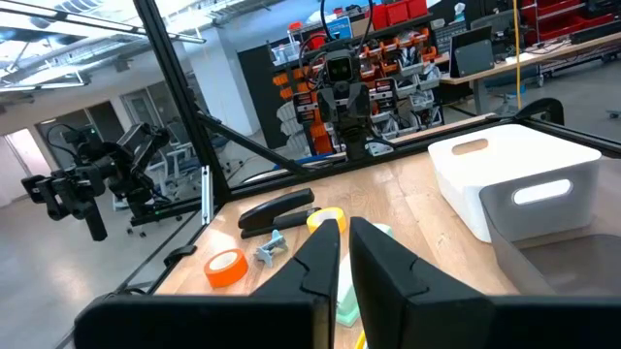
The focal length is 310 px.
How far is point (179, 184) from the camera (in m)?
3.809
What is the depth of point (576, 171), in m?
0.316
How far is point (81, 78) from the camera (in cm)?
465.1
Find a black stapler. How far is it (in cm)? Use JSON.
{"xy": [262, 219], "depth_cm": 57.4}
